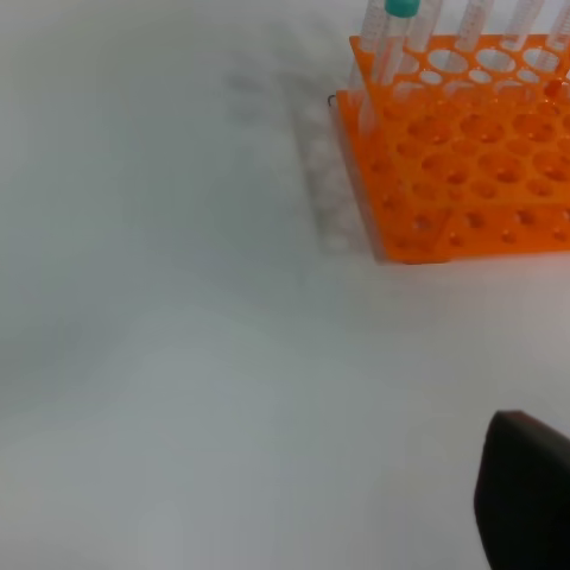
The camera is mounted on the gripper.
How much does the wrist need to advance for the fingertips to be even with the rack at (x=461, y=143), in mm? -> about 288 millimeters
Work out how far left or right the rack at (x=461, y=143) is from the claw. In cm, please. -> 13.8 centimeters right
